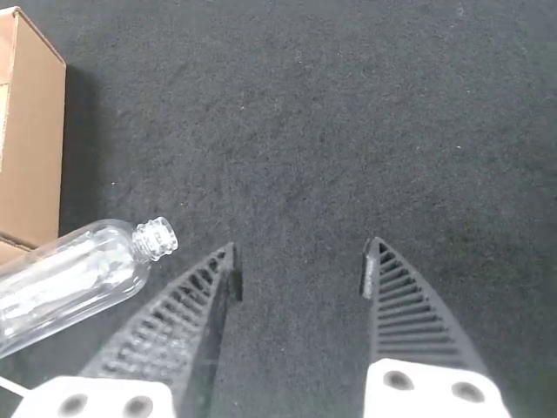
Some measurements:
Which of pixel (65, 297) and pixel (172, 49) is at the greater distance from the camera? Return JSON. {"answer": "pixel (172, 49)"}
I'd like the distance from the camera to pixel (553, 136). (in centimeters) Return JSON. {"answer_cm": 21.0}
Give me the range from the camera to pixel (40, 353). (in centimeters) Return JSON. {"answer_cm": 21.1}
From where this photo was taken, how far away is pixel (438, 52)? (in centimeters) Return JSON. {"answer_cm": 24.4}
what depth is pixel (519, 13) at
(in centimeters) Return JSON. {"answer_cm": 24.5}
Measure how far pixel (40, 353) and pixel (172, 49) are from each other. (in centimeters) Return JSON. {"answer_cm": 21.2}
